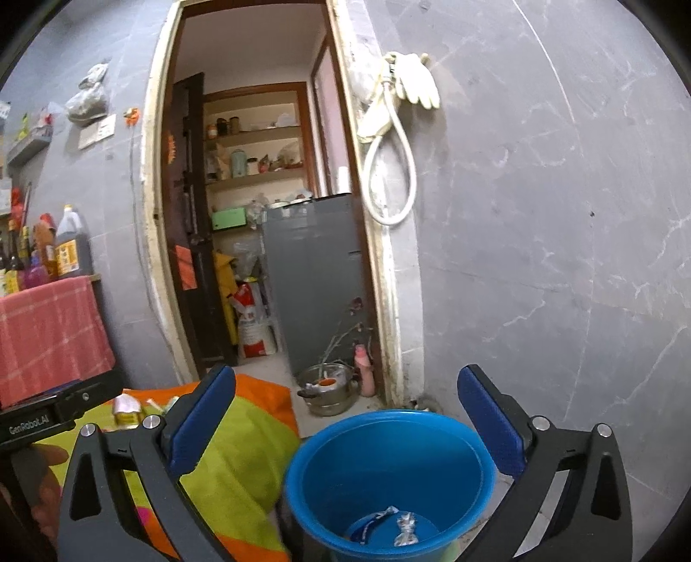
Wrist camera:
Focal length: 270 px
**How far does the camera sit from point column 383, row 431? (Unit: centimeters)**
39.2 centimeters.

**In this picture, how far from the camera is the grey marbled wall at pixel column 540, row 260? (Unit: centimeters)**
40.4 centimeters.

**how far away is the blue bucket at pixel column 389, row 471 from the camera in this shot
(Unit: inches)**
15.7 inches.

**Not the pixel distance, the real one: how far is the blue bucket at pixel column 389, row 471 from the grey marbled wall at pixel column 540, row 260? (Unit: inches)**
19.2 inches.

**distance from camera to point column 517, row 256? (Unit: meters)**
0.462 meters.

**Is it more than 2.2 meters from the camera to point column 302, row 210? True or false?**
False.

